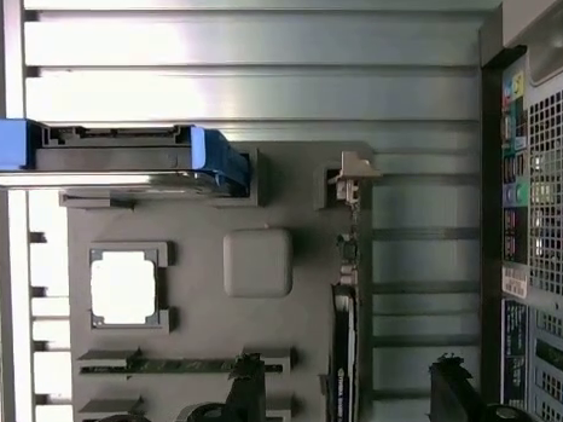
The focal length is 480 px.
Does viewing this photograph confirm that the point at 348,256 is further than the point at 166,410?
No

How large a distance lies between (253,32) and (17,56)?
0.172m

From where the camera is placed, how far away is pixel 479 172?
339 mm

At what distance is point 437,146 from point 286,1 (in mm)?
152

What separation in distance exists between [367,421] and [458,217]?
166mm

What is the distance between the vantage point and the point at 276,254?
0.666ft

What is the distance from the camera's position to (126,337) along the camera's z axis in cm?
34.6

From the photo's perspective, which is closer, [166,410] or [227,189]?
[227,189]

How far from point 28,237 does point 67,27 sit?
6.14 inches

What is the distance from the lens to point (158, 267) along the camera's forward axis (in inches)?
13.43

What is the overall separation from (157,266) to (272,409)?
0.413 ft

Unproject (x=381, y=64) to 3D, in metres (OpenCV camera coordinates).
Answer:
(0.073, -0.106, 0.345)

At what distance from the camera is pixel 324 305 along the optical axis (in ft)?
1.120

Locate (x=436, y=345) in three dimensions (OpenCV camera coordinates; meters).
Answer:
(0.115, 0.100, 0.340)

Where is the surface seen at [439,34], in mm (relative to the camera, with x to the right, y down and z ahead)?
(115, -128, 342)

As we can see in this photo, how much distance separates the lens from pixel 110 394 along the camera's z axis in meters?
0.347

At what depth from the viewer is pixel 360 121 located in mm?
346

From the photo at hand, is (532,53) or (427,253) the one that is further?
(427,253)

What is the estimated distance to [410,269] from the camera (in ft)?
1.124

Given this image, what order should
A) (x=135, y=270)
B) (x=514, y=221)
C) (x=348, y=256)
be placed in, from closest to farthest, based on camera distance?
(x=348, y=256) < (x=514, y=221) < (x=135, y=270)

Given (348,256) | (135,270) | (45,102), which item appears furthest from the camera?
(45,102)

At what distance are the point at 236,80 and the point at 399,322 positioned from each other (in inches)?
8.40

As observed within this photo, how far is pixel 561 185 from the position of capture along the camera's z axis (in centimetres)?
24.6
